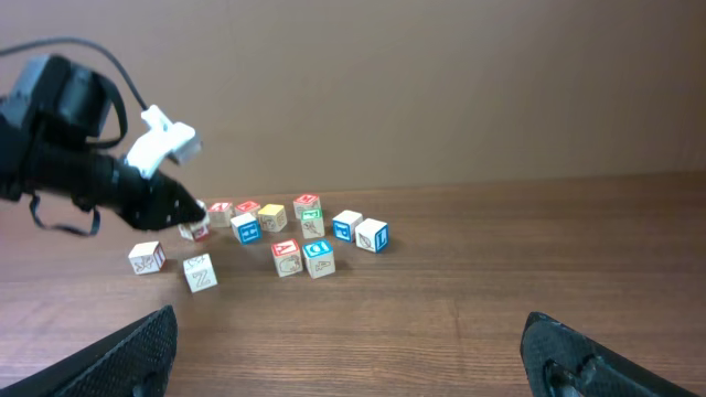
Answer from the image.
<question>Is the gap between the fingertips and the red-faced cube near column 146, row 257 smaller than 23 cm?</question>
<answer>No.</answer>
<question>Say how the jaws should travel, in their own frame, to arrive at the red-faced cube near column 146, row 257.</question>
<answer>26.2 cm left, 18.7 cm down, 30.7 cm forward.</answer>
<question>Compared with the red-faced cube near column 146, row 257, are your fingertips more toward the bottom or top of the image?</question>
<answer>Bottom.</answer>
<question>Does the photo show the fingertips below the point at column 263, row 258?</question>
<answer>Yes.</answer>
